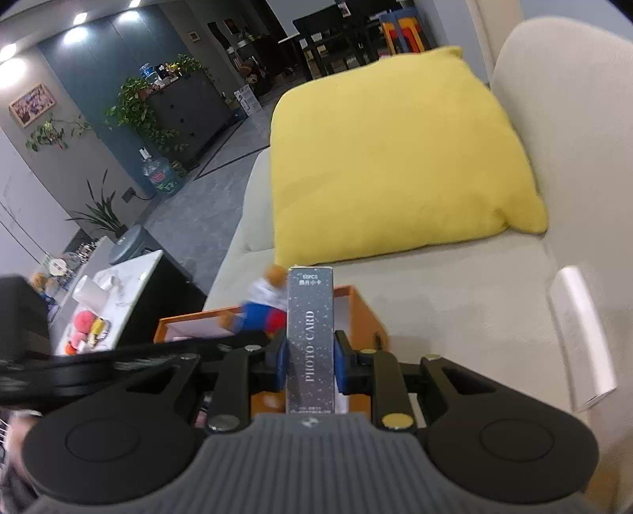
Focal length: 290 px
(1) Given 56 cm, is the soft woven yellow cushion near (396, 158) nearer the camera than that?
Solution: Yes
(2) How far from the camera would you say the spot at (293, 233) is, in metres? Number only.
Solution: 0.459
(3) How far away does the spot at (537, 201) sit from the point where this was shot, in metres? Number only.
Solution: 0.295
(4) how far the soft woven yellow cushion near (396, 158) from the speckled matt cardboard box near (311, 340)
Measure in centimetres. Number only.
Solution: 31.9
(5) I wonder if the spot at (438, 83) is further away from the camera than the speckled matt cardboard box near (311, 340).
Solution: Yes
